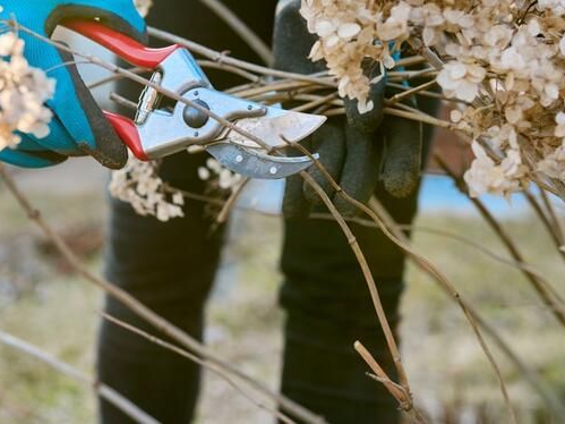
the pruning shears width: 6.1 cm
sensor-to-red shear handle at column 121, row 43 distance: 99.0 cm
